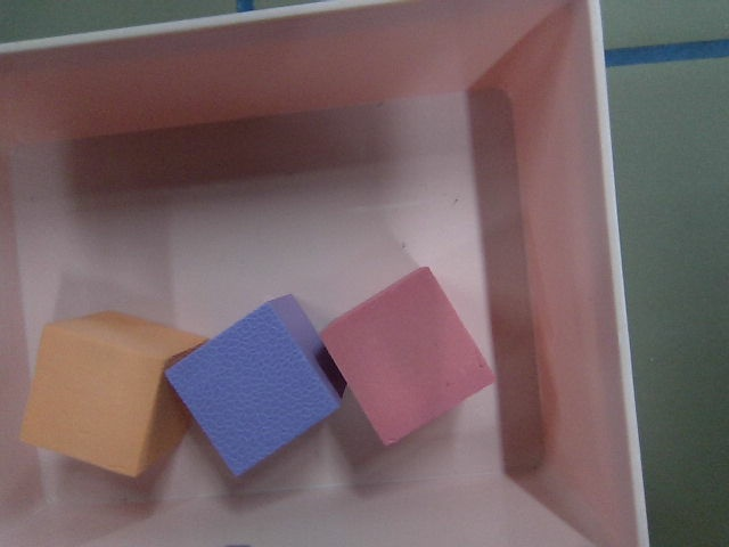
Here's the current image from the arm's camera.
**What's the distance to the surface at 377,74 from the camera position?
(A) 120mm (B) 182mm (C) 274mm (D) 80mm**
C

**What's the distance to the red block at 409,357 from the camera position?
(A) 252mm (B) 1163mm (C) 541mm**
A

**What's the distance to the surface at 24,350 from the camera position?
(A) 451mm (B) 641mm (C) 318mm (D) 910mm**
C

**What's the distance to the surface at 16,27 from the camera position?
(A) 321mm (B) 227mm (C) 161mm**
A

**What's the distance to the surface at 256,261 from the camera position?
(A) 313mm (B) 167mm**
A

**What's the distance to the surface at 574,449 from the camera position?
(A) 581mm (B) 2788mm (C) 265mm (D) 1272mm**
C

